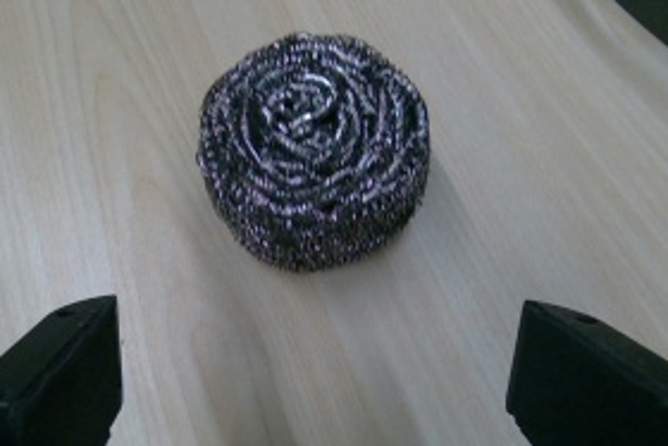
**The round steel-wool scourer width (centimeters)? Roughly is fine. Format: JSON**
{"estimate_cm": 6}

